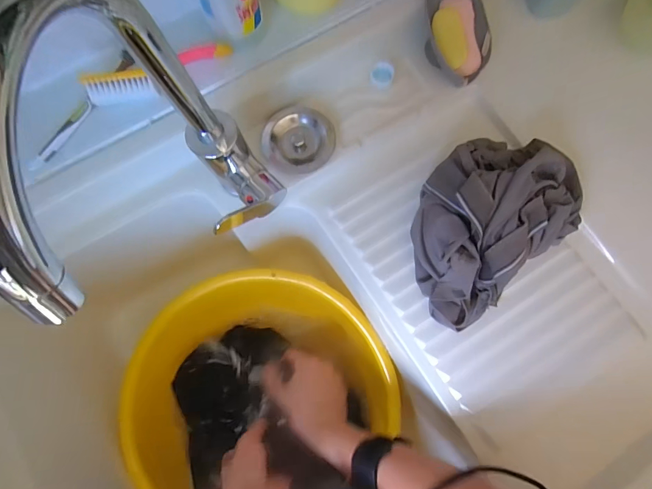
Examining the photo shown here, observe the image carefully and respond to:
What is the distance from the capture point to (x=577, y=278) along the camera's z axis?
419mm

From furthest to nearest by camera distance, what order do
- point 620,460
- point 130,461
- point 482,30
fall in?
point 130,461 → point 482,30 → point 620,460

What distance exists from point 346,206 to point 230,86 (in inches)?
7.37

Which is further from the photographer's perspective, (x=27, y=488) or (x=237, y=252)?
(x=237, y=252)

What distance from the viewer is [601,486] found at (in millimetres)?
367

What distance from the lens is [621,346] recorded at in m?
0.402

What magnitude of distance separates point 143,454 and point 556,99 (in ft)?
2.394

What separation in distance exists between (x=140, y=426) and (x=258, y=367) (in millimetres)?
164

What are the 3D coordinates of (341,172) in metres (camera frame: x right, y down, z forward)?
(0.020, -0.088, 0.464)

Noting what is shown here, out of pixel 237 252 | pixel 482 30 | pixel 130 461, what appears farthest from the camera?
pixel 237 252

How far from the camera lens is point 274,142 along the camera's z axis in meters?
0.457

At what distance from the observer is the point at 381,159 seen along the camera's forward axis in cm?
46.6

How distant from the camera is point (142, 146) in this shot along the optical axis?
43.5 centimetres

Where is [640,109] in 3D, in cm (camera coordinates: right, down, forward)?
(42.7, -18.4, 49.4)

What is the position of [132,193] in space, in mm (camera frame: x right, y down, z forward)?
(-222, -59, 453)

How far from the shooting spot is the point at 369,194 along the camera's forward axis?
1.531 feet

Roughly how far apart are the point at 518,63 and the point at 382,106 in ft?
0.734

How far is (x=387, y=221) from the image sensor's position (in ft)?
1.516

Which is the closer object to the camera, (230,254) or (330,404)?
(330,404)

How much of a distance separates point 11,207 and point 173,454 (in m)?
0.493

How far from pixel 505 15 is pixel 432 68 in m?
0.143

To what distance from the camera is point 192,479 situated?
526 mm
